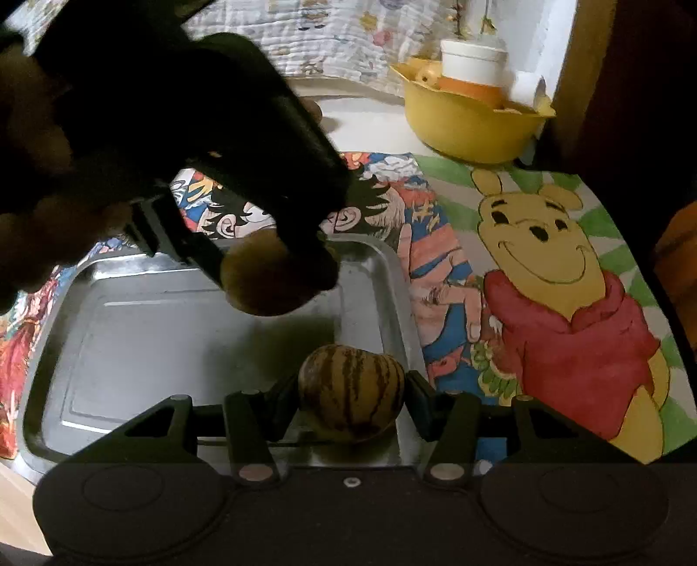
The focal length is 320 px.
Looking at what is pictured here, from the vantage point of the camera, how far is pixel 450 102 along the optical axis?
28.7 centimetres

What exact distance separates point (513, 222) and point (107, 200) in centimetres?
33.9

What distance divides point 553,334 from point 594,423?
82 millimetres

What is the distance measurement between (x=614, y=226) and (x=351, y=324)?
34.7 cm

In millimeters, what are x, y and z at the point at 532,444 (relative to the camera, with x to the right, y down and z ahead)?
(41, 33, 61)

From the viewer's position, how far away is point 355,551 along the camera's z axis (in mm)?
37

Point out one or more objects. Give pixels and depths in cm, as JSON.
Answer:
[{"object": "striped fruit", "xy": [352, 389], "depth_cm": 11.5}]

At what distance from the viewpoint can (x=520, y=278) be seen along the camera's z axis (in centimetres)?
26.0

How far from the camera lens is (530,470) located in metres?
0.05

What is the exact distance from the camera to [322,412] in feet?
0.38

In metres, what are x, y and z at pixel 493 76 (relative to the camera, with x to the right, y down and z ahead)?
(0.164, -0.261, 0.287)

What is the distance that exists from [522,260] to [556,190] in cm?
15.9

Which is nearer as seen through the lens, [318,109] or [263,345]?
[263,345]

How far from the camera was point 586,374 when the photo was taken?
20.5 cm

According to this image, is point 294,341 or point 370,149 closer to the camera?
point 294,341

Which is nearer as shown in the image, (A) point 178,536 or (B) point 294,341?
(A) point 178,536

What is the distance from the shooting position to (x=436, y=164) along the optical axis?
36.2 centimetres

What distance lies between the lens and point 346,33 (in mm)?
334
